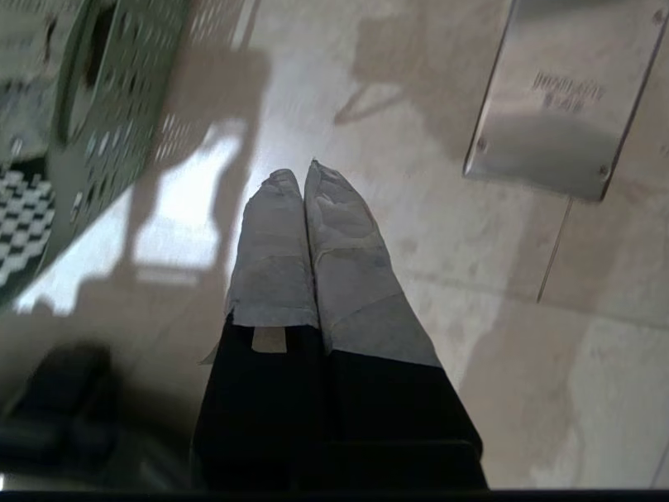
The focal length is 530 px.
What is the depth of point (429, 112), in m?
0.579
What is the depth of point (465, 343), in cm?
62.2
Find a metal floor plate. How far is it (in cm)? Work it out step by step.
Position in the image: (588, 16)
Edges: (499, 58), (637, 99)
Size in pixels = √((637 - 499)² + (99 - 58)²) = 144 px
Actual size ≈ 15.4 cm
Distance from the camera = focal length × actual size / size in pixels = 530 × 15.4 / 144 = 56.7 cm
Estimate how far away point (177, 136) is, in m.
0.607
